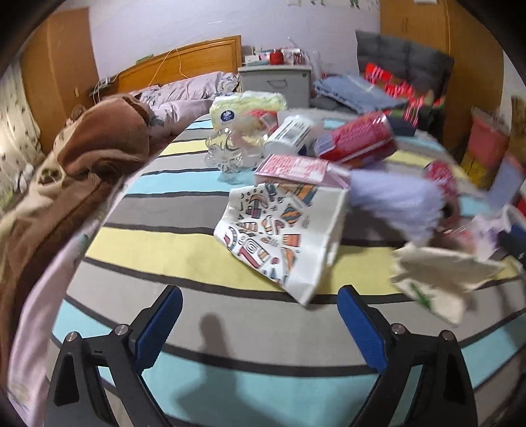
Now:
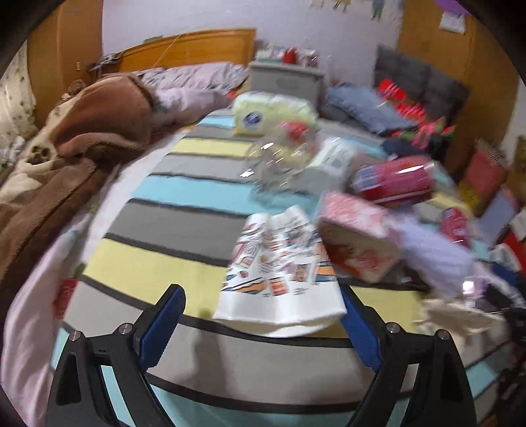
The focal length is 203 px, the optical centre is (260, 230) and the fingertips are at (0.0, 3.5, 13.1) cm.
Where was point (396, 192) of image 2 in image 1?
[354, 149]
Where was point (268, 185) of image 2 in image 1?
[229, 164]
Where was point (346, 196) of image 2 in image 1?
[290, 156]
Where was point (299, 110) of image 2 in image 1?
[270, 100]
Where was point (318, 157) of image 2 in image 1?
[274, 133]
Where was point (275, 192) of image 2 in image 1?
[236, 169]
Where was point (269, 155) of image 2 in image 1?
[224, 137]
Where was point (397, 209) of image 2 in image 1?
[363, 168]
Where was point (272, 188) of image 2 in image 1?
[232, 167]
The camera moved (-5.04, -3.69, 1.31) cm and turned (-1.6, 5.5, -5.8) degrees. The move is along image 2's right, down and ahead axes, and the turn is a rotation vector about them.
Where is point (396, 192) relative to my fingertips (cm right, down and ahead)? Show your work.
Same point in image 1: (354, 149)
Lens distortion: too large to triangulate
Depth by eye ≈ 16.2 cm
Right of the camera ≈ 13.2 cm
Down from the camera ≈ -3.7 cm
From the fingertips = (right, down, depth) - fingertips = (13.2, -3.7, 16.2) - (0.0, 3.5, 13.1) = (13.2, -7.2, 3.1) cm
Is that point where the fingertips would close? no
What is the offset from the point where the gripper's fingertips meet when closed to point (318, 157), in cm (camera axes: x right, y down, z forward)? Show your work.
Same point in image 1: (274, 133)
Lens distortion: small
Corrected for the turn = (274, 133) rotated by (1.6, -5.5, 5.8) degrees = (265, 127)
Disparity in x = 265 - 318 = -53 px
Pixels from centre = 265 - 260 = 5 px
Depth = (focal length · move right - pixels from centre · move ahead) / disparity = (203 · (-5.04) - 5 · 1.31) / (-53) = (-1023.12 - 6.55) / (-53) = -1029.67 / (-53) = 19.4 cm
Right of the camera ≈ 5.9 cm
Down from the camera ≈ -7.5 cm
From the fingertips = (right, down, depth) - fingertips = (5.9, -7.5, 19.4) - (0.0, 3.5, 13.1) = (5.9, -11.0, 6.3) cm
Is that point where the fingertips would close? no
